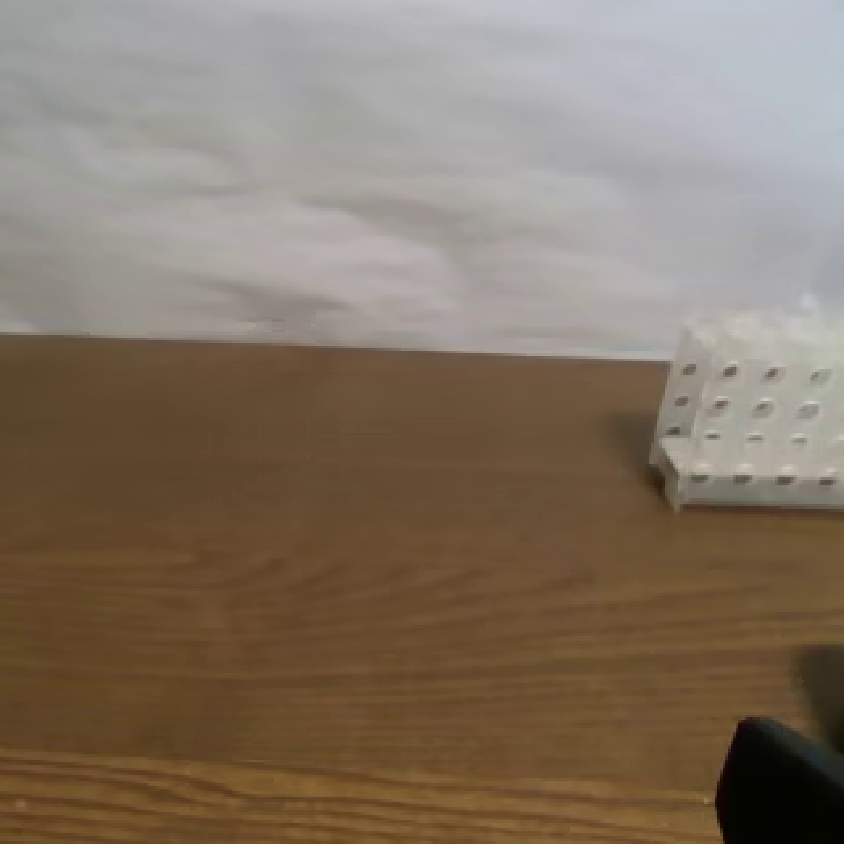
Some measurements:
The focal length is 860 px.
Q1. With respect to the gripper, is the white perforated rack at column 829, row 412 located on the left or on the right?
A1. right

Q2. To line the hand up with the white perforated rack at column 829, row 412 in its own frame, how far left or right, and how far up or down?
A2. right 260 millimeters, then down 98 millimeters

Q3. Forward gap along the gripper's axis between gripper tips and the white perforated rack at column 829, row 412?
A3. about 334 millimeters

